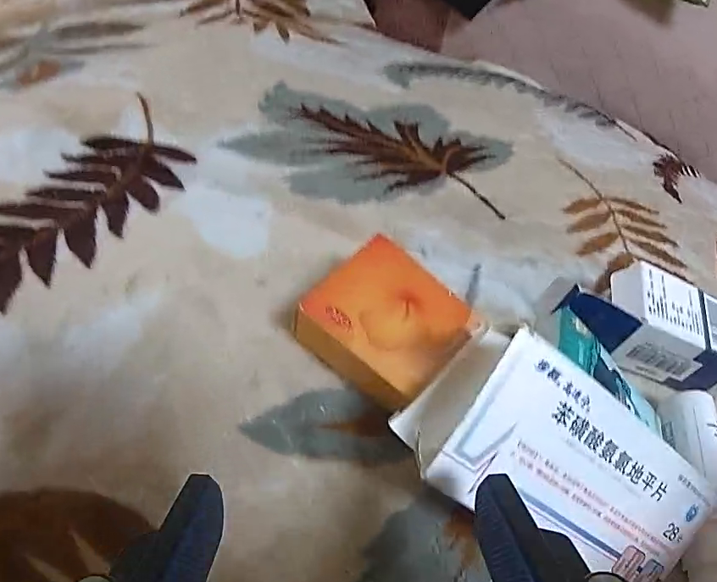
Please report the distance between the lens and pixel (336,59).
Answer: 360 millimetres.
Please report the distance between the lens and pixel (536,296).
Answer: 230 millimetres.
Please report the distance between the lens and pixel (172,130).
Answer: 248 millimetres.
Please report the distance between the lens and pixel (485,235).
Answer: 251 millimetres.
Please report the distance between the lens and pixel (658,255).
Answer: 291 millimetres.
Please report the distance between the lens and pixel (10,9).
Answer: 312 millimetres.
